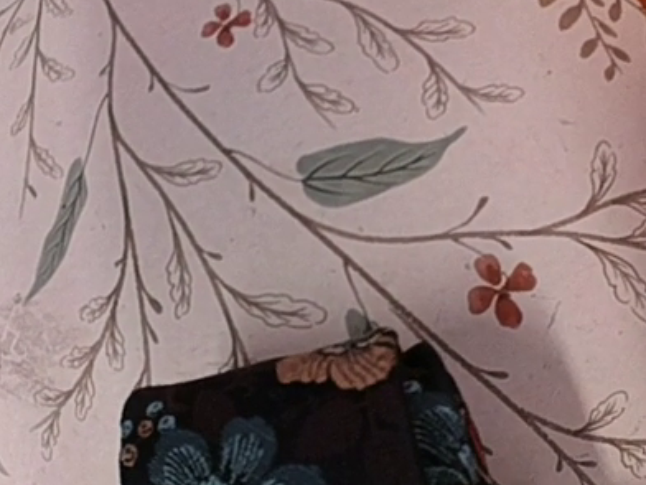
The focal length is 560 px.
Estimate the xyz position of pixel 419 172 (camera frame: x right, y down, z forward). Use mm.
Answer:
(20, -14, 112)

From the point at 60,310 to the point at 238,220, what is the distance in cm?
4.6

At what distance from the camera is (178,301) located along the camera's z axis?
113 millimetres

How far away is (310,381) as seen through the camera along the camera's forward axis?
71 millimetres

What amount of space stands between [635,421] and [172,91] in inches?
4.84

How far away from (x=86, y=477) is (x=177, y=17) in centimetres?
11.0

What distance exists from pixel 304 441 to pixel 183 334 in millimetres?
54

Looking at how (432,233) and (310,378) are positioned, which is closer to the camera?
(310,378)

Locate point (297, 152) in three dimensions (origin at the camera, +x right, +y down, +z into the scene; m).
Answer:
(-0.005, -0.019, 0.117)

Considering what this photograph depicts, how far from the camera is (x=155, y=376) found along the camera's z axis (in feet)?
0.362

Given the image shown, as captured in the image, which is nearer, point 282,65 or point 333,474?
point 333,474

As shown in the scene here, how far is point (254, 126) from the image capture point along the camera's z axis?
4.71 inches

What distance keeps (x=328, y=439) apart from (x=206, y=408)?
1.9cm

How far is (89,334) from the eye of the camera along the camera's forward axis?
11.4cm

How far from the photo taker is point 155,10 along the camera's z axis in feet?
0.431

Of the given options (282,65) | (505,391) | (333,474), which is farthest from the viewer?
(282,65)

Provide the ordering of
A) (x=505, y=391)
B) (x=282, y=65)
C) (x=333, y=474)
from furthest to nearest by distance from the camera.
(x=282, y=65) > (x=505, y=391) > (x=333, y=474)

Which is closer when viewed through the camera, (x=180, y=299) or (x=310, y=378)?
(x=310, y=378)

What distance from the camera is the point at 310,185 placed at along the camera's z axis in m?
0.115

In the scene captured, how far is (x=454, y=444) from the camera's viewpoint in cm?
6.4

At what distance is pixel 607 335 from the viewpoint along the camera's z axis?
100mm

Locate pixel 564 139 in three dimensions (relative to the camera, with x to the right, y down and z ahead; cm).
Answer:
(5.1, -2.2, 11.0)

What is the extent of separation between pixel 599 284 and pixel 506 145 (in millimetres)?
34
